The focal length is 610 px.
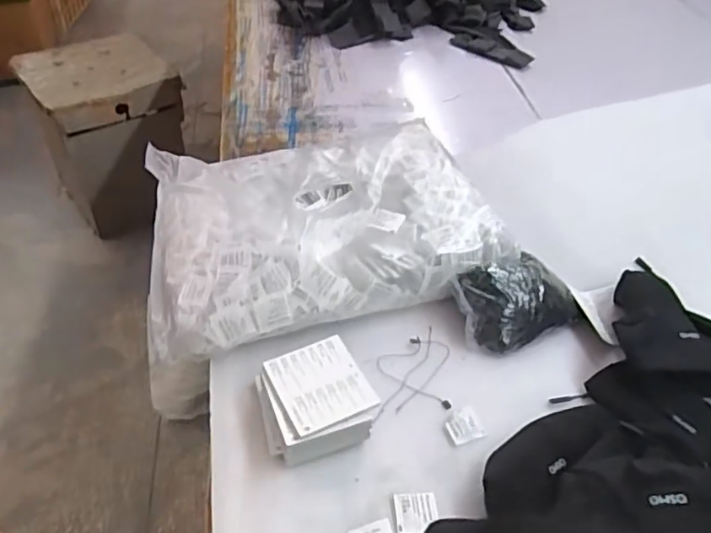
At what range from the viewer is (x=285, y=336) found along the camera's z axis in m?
0.732

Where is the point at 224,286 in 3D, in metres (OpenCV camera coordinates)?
(-0.153, 0.023, 0.708)

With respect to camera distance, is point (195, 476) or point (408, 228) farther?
point (195, 476)

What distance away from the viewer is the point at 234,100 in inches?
47.70

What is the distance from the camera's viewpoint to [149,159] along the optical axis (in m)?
0.896

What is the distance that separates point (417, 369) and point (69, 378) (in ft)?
4.344

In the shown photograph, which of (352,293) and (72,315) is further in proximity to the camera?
(72,315)

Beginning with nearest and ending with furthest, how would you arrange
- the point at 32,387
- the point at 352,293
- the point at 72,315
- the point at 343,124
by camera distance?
the point at 352,293, the point at 343,124, the point at 32,387, the point at 72,315

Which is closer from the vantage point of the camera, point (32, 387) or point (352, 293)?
point (352, 293)

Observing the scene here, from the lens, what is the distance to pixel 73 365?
67.61 inches

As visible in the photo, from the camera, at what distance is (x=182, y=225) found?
791mm

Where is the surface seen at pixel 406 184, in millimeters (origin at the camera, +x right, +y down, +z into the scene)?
(71, -115, 848)

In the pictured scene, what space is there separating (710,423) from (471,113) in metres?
0.778

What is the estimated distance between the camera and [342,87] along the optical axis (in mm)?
1252

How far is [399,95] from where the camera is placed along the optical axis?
1.234 m

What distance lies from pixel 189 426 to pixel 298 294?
0.969 metres

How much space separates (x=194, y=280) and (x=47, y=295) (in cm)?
144.5

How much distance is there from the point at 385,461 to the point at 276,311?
20.7 cm

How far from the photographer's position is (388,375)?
0.705m

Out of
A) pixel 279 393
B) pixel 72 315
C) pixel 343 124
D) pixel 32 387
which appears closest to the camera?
pixel 279 393

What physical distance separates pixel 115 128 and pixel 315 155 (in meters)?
1.231

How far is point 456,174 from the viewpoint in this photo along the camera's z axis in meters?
0.858

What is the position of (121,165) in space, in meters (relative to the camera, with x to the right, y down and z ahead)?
(-0.766, -0.329, 1.971)
